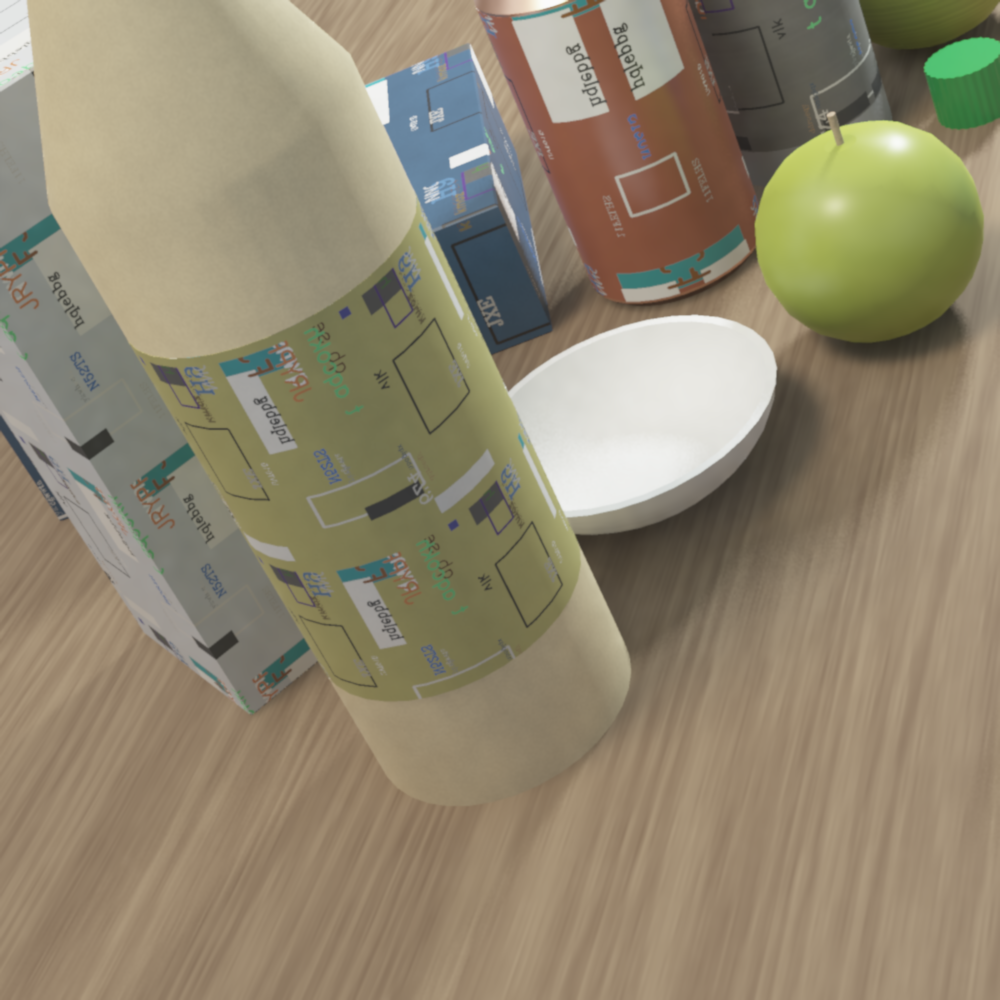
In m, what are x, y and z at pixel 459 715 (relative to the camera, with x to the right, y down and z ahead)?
(-0.010, 0.055, 0.477)

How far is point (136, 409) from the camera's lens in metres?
0.514

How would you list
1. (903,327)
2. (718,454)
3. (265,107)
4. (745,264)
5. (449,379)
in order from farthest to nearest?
(745,264)
(903,327)
(718,454)
(449,379)
(265,107)

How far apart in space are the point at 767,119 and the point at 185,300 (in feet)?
1.084

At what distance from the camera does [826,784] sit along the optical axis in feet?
1.491

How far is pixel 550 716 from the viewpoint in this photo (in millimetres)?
485

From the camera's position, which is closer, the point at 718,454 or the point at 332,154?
the point at 332,154

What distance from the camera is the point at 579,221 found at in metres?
0.650

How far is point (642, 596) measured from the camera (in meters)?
0.538

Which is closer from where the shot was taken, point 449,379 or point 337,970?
point 449,379

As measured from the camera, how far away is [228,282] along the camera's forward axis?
40.4cm

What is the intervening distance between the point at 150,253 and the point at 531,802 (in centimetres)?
17.8

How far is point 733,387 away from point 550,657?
0.142 m

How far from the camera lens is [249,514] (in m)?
0.451

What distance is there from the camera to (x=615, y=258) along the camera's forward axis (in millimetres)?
651

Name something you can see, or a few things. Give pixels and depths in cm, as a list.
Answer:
- bowl [647, 417]: 60.2 cm

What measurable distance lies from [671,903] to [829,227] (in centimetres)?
21.5

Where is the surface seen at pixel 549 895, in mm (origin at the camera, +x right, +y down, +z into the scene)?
(12, 97, 461)
